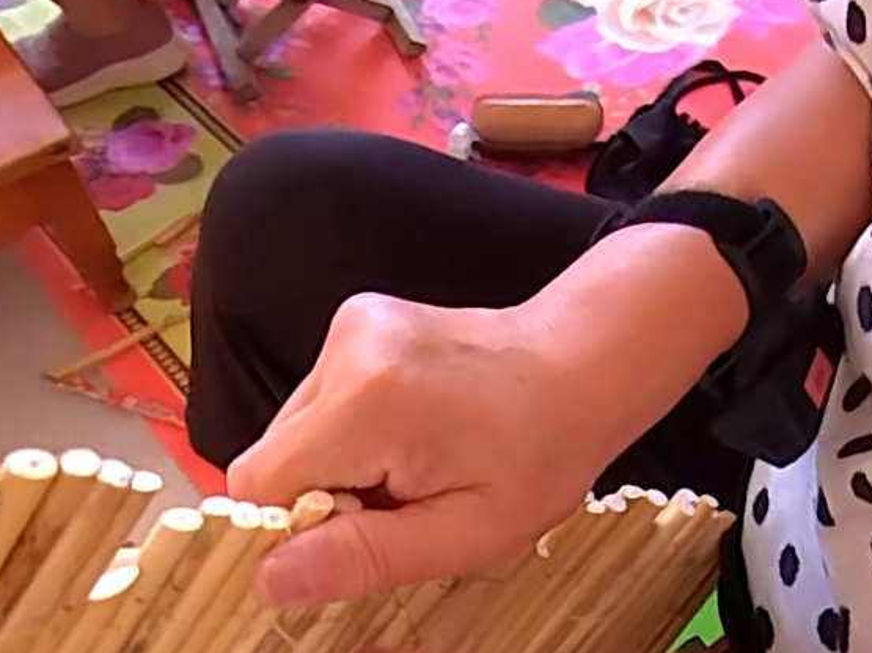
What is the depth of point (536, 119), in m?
1.006
